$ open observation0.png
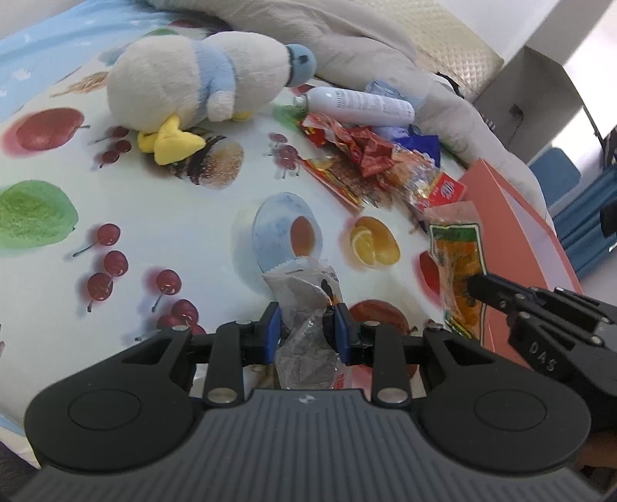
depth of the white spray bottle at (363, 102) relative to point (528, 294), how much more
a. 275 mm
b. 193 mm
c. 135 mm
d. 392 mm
a. 275 mm
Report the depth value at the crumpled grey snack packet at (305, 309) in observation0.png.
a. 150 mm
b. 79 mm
a. 150 mm
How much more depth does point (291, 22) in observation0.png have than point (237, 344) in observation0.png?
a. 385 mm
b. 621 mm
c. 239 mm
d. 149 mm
a. 385 mm
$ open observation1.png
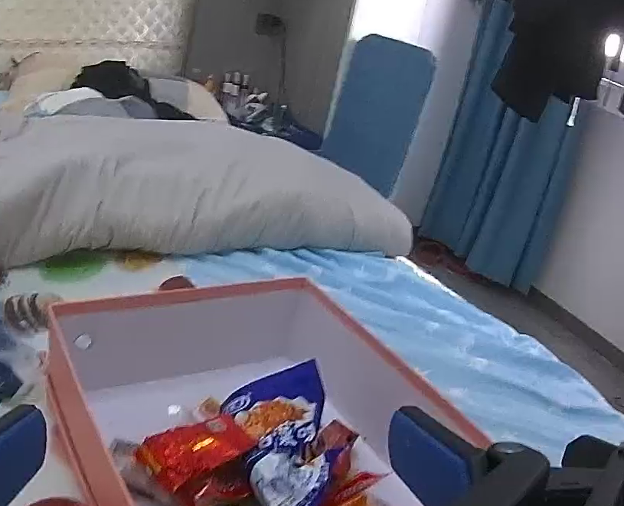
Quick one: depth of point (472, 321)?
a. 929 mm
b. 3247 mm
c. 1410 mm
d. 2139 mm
a. 929 mm
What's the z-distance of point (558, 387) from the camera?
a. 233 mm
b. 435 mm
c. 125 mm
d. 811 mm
d. 811 mm
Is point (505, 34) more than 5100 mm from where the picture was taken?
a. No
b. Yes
a. No
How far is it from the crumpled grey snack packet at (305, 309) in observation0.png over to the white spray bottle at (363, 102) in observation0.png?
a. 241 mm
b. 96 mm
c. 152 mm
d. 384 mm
d. 384 mm
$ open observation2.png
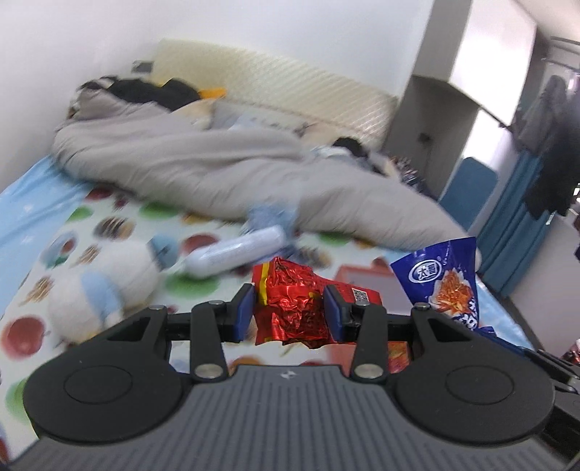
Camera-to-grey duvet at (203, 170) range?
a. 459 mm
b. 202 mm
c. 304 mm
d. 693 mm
d. 693 mm
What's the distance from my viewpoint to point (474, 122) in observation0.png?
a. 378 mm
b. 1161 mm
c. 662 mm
c. 662 mm
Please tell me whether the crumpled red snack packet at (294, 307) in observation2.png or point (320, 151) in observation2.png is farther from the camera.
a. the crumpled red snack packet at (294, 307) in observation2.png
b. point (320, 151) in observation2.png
b. point (320, 151) in observation2.png
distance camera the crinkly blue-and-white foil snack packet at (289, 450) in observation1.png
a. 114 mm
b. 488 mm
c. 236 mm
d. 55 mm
b. 488 mm
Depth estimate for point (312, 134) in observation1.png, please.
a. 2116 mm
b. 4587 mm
a. 2116 mm
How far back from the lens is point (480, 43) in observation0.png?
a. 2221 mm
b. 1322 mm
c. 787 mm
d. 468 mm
b. 1322 mm
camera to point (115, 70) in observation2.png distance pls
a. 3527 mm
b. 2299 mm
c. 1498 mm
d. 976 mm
c. 1498 mm
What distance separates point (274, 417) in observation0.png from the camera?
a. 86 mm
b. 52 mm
b. 52 mm
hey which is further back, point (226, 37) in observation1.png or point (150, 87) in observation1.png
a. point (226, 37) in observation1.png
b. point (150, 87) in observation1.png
a. point (226, 37) in observation1.png
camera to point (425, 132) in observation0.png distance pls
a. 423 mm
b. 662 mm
b. 662 mm
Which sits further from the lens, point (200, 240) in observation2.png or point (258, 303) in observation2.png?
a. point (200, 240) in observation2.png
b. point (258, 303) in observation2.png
a. point (200, 240) in observation2.png
